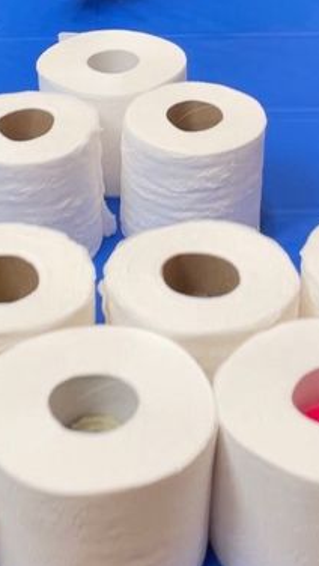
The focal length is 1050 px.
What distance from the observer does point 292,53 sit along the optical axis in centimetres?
117

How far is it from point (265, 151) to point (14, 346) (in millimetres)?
459

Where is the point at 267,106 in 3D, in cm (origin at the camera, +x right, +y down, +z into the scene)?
(11, -18, 108)

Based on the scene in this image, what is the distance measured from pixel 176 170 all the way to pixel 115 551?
1.07ft

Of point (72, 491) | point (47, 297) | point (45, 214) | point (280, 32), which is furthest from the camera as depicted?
point (280, 32)

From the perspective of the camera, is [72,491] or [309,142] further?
[309,142]

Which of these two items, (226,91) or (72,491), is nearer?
(72,491)

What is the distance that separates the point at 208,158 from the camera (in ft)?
2.61

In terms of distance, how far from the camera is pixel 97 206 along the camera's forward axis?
861mm

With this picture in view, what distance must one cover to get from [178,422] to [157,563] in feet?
0.25

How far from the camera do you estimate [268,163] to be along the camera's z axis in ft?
3.24

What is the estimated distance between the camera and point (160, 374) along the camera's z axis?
60 cm

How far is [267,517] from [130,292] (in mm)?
158

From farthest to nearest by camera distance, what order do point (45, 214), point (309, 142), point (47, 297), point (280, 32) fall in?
point (280, 32) → point (309, 142) → point (45, 214) → point (47, 297)

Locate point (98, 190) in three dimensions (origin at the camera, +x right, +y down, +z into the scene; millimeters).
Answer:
(-49, -75, 852)

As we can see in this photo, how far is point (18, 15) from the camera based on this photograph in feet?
4.05

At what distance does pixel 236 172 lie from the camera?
82 cm

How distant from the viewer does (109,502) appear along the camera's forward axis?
54 centimetres

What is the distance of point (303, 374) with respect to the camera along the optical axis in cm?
61

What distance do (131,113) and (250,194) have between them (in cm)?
12

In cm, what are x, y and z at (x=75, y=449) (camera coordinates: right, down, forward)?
(-4, 8, 56)

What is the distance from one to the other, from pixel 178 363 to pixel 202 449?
2.4 inches

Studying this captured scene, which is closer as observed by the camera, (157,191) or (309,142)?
(157,191)
